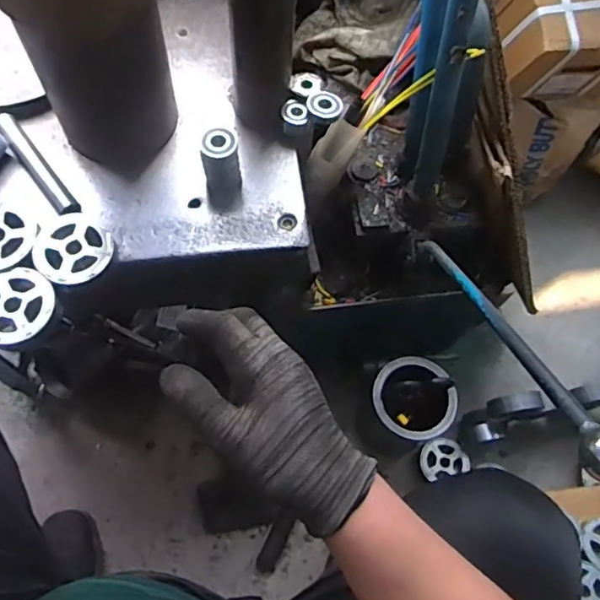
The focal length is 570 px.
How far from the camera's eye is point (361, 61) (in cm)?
77.8

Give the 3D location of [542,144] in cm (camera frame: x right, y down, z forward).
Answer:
(43.3, -27.9, 104.3)

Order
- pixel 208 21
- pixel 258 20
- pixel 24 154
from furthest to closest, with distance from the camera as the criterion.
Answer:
pixel 208 21
pixel 24 154
pixel 258 20

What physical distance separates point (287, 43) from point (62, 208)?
0.29 m

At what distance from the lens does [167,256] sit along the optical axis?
1.938 feet

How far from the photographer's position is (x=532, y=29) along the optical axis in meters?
0.90

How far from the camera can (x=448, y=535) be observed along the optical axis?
44.5cm

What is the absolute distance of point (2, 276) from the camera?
1.777 feet

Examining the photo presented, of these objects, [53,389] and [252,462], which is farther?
[53,389]

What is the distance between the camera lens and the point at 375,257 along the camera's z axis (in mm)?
811

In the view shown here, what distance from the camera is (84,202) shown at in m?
0.60

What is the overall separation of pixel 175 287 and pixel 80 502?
1.269 feet

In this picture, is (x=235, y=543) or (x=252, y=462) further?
(x=235, y=543)

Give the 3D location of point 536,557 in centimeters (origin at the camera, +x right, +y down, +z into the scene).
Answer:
(18.0, 19.6, 44.6)

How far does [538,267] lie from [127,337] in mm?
777

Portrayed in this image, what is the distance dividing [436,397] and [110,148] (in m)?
0.56

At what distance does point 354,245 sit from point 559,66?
0.48 metres

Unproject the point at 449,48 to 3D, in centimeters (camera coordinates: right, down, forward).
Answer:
(13.6, -23.0, 52.7)

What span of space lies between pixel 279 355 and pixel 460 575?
7.07 inches

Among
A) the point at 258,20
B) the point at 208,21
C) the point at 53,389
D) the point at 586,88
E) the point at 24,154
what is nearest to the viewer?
the point at 258,20

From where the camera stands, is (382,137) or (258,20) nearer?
(258,20)

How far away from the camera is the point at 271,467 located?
1.136 feet

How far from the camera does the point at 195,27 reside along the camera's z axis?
2.359 feet
